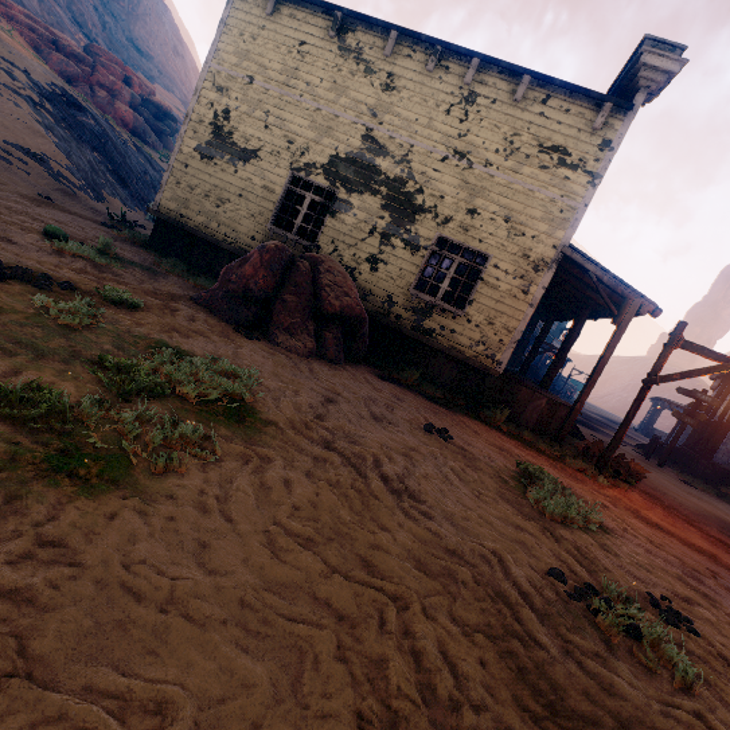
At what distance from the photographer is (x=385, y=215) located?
10287 mm

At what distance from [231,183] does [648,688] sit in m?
11.8

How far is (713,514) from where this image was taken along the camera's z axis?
1115 cm

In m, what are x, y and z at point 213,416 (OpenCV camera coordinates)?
(-1.26, 0.42, 3.53)

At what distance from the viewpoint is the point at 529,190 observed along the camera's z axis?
964 cm

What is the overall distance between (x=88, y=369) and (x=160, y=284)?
16.2ft

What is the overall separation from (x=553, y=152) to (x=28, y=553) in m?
11.0

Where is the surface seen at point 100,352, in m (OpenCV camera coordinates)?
(-2.24, -0.11, 3.56)

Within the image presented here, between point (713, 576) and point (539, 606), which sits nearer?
point (539, 606)

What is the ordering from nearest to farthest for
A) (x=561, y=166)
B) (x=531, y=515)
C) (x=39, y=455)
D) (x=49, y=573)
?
(x=49, y=573)
(x=39, y=455)
(x=531, y=515)
(x=561, y=166)

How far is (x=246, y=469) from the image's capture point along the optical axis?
297cm

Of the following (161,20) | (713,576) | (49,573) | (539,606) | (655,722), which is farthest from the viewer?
(161,20)

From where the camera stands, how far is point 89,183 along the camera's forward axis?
704 inches

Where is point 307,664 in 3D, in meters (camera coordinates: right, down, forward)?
(-0.24, 1.22, 1.78)

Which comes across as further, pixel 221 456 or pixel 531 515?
pixel 531 515

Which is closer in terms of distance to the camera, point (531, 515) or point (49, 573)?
point (49, 573)

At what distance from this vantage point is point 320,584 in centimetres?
224

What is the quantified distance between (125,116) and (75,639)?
38.2 metres

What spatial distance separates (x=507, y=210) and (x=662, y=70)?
382 centimetres

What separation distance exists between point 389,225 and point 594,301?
19.1 ft

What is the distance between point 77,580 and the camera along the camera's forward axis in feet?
5.43

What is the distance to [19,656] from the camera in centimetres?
133

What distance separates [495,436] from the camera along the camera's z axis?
8.28m
